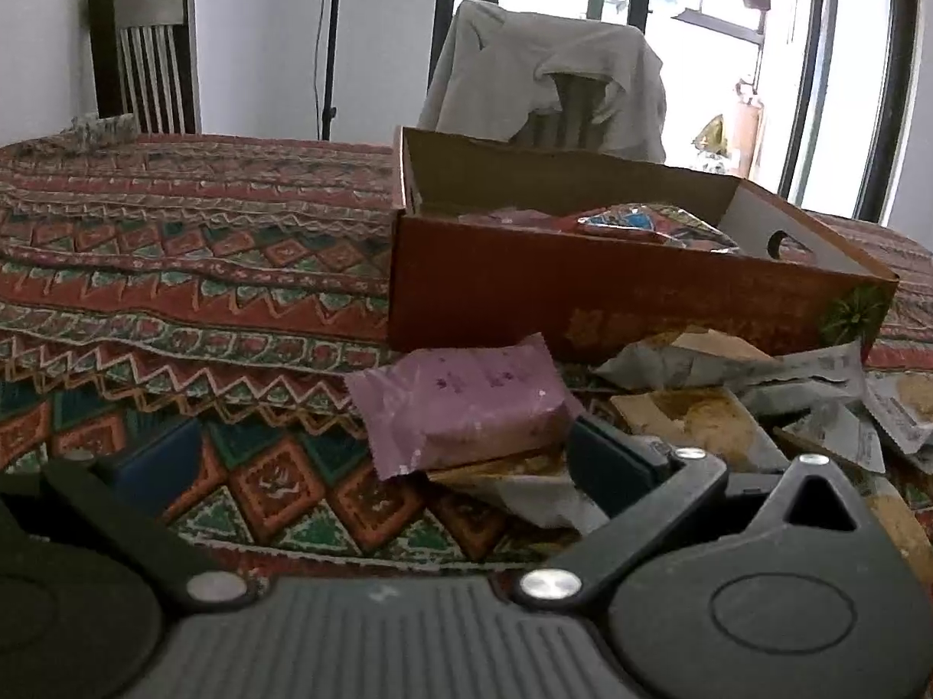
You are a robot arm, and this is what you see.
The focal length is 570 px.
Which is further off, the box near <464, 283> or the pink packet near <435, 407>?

the box

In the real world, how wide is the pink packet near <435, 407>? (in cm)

8.1 cm

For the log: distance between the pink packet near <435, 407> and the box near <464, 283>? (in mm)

71 mm

